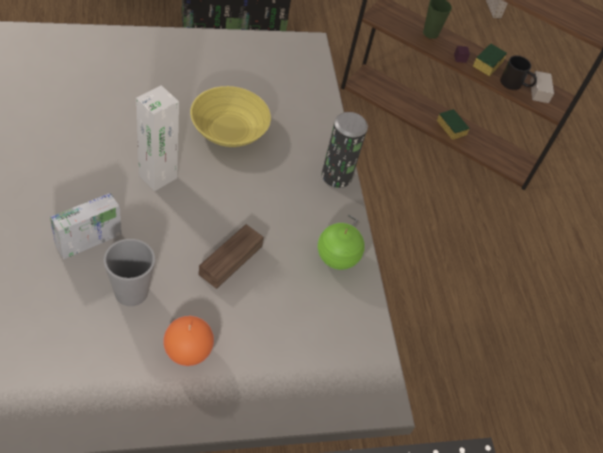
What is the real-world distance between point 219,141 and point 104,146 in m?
0.189

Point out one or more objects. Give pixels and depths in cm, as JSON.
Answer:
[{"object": "bowl", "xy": [230, 116], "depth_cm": 135.5}, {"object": "cup", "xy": [129, 265], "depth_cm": 111.2}, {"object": "block", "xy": [231, 256], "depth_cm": 115.1}, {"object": "box", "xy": [86, 226], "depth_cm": 111.2}]

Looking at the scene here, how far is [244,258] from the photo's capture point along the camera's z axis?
116.5 cm

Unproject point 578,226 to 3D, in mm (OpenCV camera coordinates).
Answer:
(921, -2, 2545)

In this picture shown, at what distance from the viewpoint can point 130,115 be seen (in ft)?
4.355

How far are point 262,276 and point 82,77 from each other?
0.504 metres

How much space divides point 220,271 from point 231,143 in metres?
0.243

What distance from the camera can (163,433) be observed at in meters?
1.007

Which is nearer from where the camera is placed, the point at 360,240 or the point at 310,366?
the point at 310,366

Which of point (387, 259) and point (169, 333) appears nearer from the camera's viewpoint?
point (169, 333)

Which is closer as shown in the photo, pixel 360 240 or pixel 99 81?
pixel 360 240

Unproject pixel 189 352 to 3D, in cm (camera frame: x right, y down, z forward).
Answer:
(-14.8, 16.6, 102.5)

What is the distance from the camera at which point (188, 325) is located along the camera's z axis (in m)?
1.036

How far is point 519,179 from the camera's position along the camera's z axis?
261.3cm

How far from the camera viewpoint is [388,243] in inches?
93.94

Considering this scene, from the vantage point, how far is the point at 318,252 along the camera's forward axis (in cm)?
117.8

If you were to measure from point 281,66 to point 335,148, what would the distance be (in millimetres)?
306

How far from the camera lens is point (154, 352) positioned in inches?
42.24
